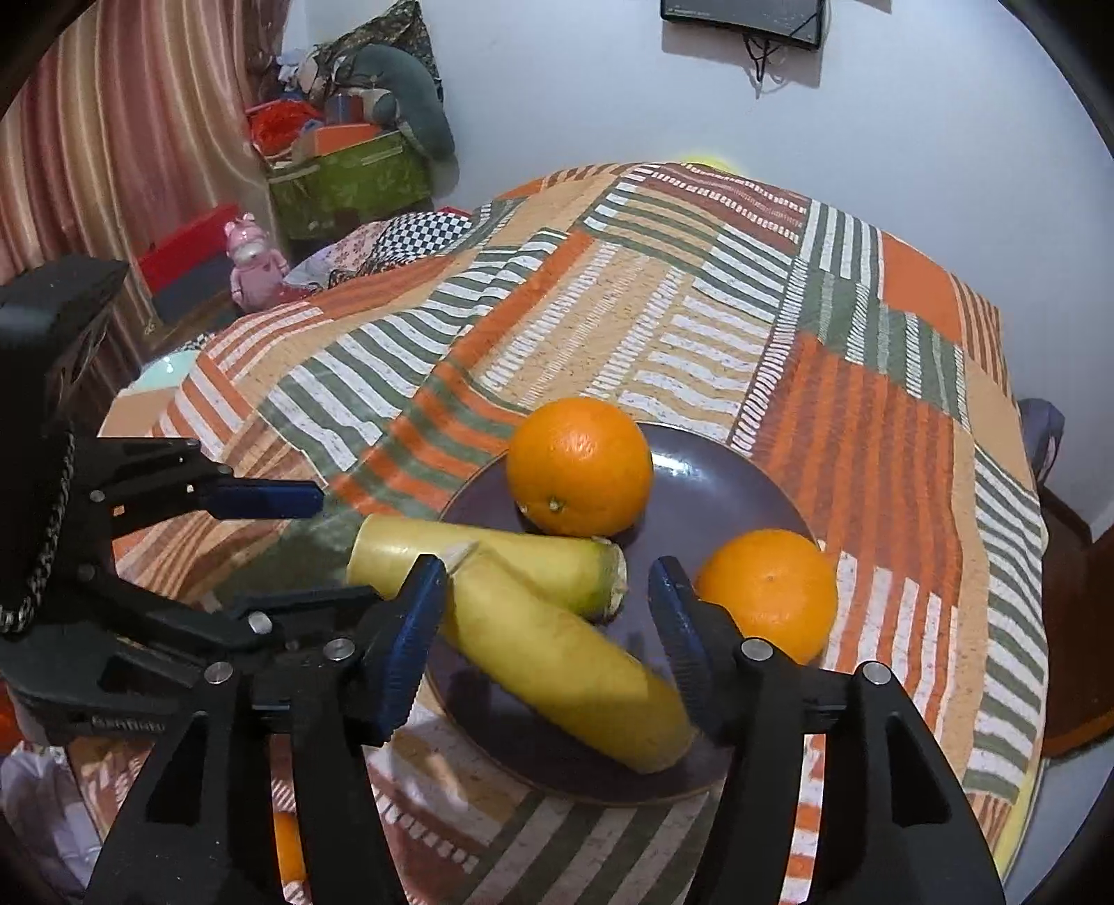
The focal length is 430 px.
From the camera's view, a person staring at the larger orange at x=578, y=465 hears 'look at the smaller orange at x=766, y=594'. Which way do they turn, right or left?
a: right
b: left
a
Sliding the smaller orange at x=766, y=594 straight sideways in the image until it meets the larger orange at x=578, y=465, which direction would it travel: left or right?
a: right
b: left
b
